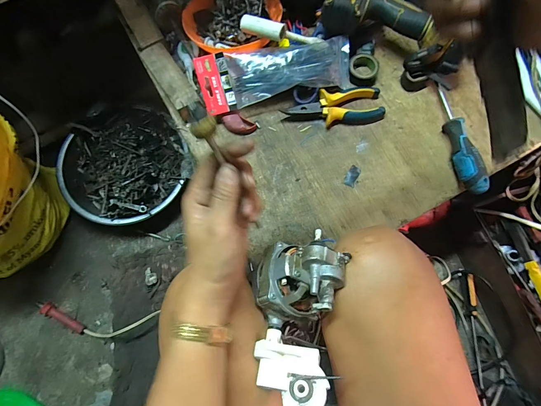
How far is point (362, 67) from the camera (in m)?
0.478
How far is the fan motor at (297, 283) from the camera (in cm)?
33.8
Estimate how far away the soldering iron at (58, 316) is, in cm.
72.1
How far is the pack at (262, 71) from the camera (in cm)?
45.8
